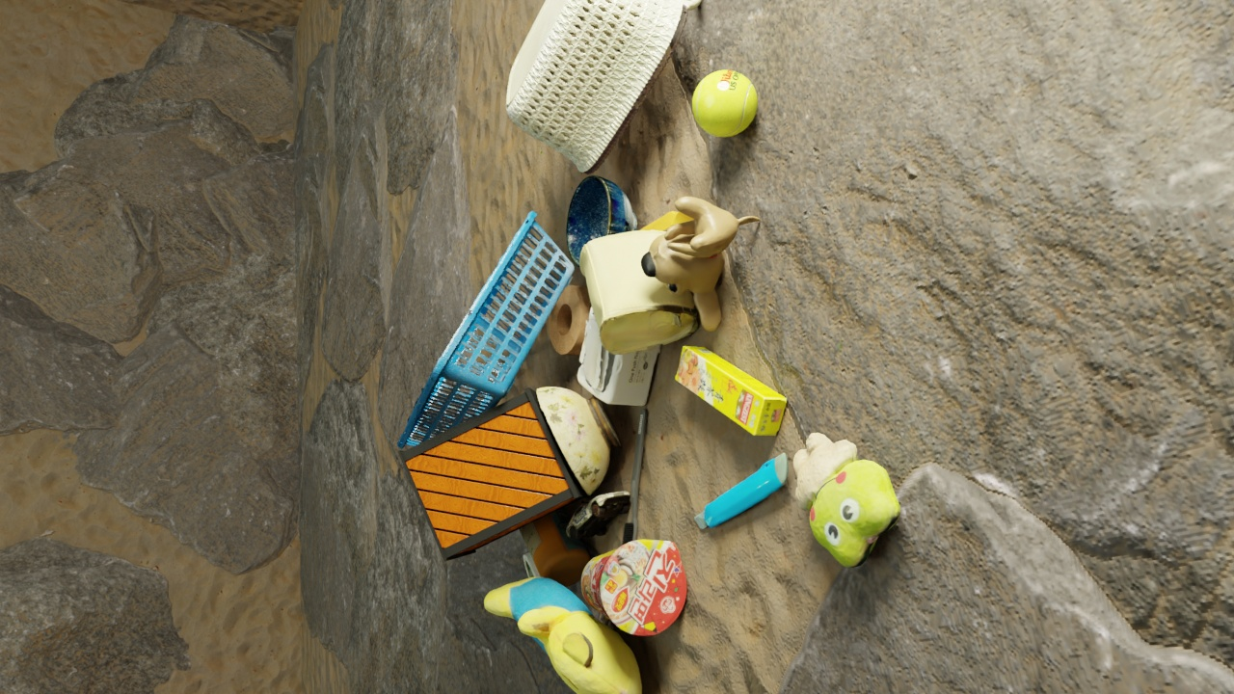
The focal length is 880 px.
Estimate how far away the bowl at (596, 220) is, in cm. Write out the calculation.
Opposite edges: (566, 242), (631, 205)
Actual span ≈ 9.1 cm
Span in pixels = √((631 − 566)² + (242 − 205)²) = 75 px
Depth = focal length × actual span / span in pixels = 880 × 9.1 / 75 = 106.8 cm
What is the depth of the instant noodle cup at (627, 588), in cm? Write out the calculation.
Opposite edges: (580, 588), (687, 588)
Actual span ≈ 11.9 cm
Span in pixels = 687 − 580 = 107 px
Depth = focal length × actual span / span in pixels = 880 × 11.9 / 107 = 97.9 cm
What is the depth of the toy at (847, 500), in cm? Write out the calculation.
Opposite edges: (794, 454), (887, 530)
Actual span ≈ 10.1 cm
Span in pixels = √((887 − 794)² + (530 − 454)²) = 120 px
Depth = focal length × actual span / span in pixels = 880 × 10.1 / 120 = 74.1 cm
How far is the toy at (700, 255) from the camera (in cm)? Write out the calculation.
Opposite edges: (750, 215), (706, 330)
Actual span ≈ 12.5 cm
Span in pixels = √((750 − 706)² + (330 − 215)²) = 123 px
Depth = focal length × actual span / span in pixels = 880 × 12.5 / 123 = 89.4 cm
